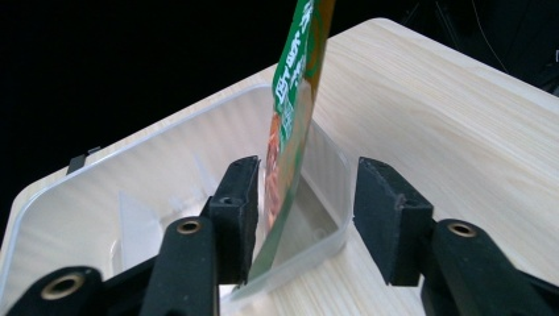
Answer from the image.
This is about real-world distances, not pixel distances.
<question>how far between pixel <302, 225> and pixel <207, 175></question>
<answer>~4.3 inches</answer>
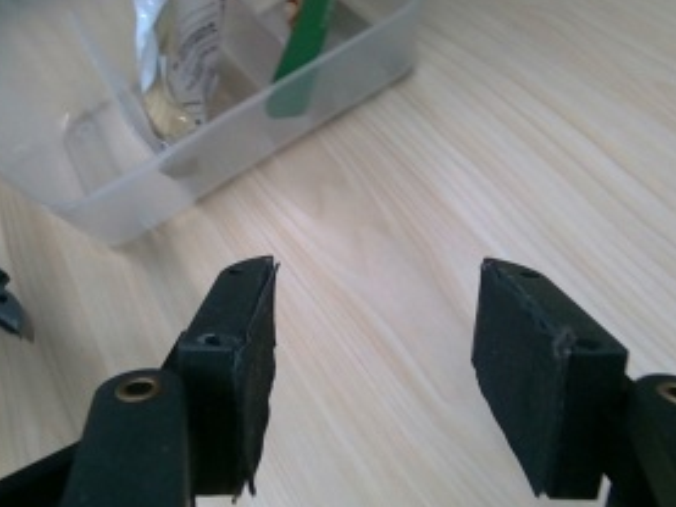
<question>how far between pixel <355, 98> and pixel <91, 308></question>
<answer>~7.3 inches</answer>
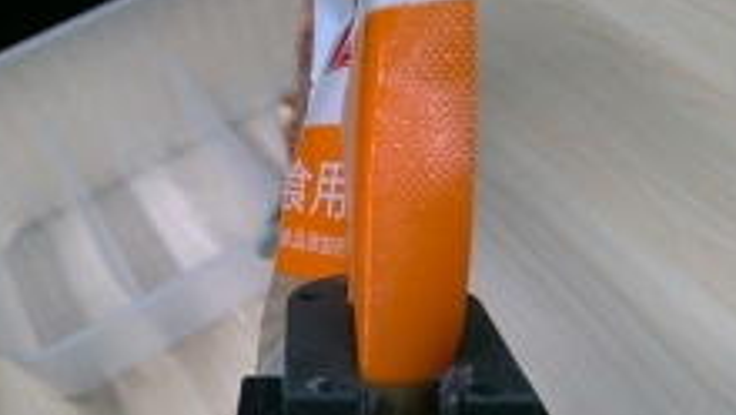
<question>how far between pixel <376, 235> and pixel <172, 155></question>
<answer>~14.2 inches</answer>
